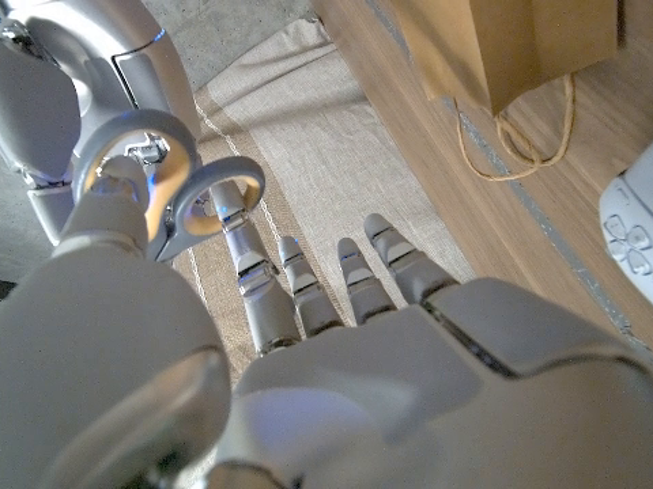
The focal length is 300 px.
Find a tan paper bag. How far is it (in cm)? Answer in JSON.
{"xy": [493, 46], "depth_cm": 14.6}
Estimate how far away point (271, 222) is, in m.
0.687
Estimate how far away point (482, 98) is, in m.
0.165
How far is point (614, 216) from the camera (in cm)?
13.8
